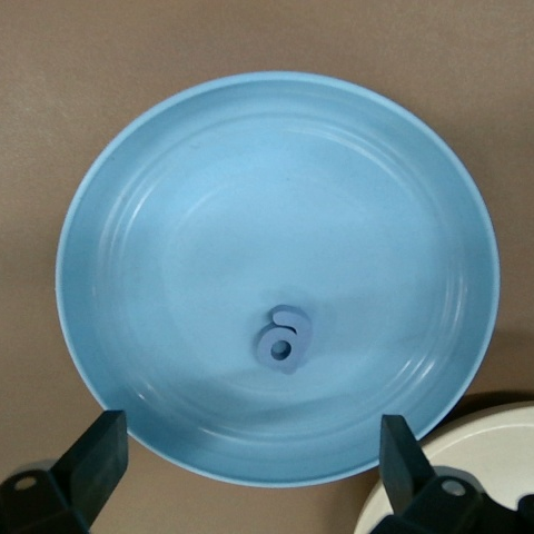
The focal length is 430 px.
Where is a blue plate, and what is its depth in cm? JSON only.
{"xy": [276, 275], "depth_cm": 21.0}
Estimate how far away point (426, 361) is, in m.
0.217
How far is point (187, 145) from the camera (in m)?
0.185
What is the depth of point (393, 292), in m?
0.213
